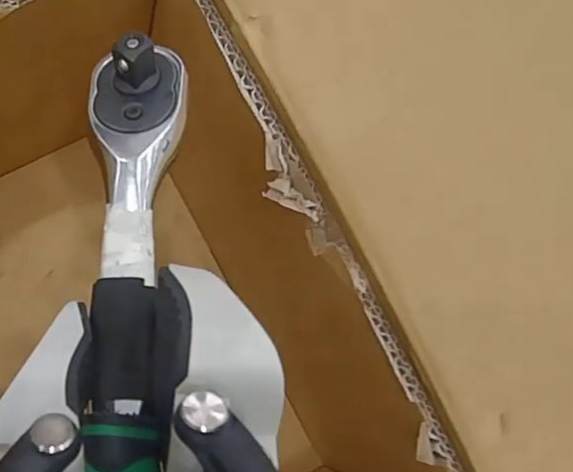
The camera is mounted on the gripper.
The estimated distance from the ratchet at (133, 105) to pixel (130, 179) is 2.2 centimetres.
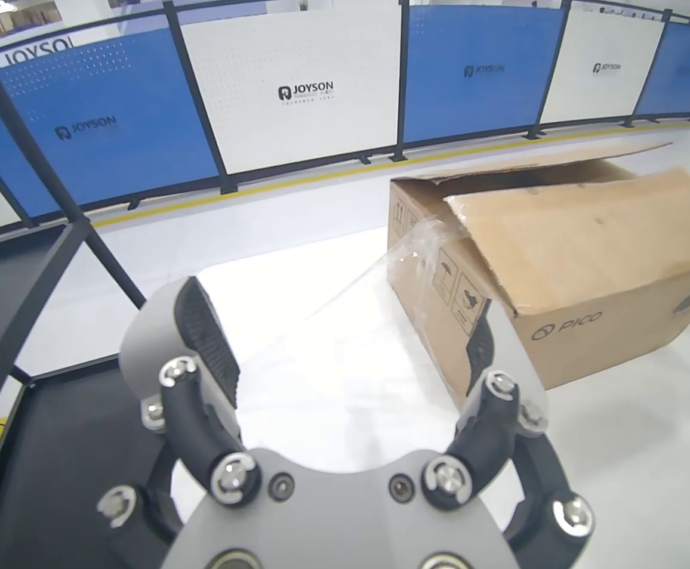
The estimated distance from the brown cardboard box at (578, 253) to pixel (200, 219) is 222.3 centimetres.
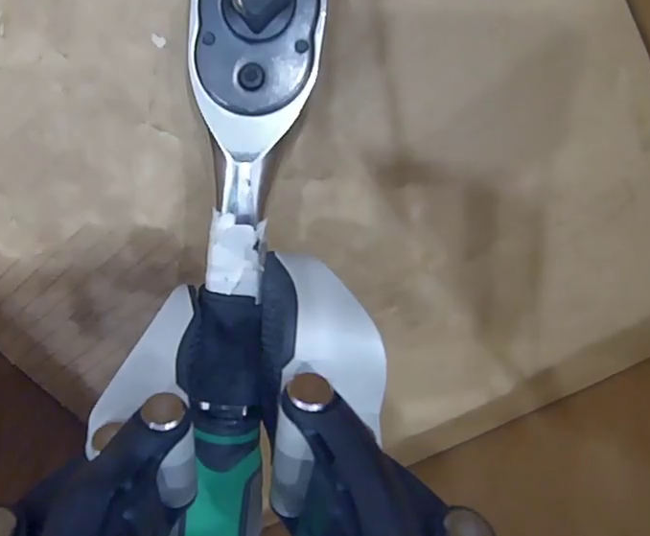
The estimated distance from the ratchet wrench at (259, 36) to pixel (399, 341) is 10.7 centimetres.
